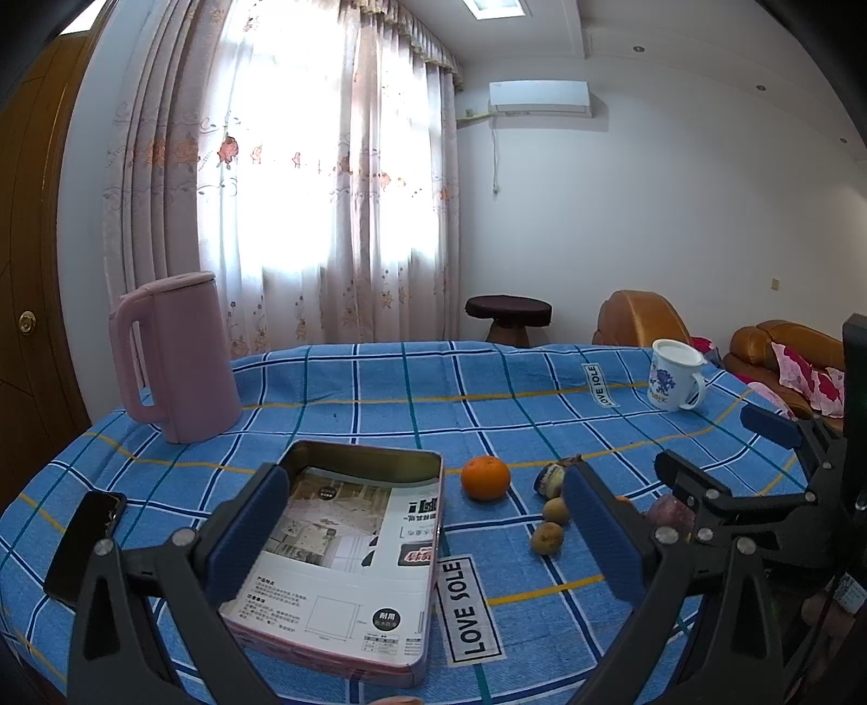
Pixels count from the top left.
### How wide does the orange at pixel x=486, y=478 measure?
The orange at pixel x=486, y=478: about 1.9 in.

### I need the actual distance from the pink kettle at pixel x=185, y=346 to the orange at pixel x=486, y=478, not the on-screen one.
~15.1 in

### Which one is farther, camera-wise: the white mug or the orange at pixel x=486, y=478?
The white mug is the more distant one.

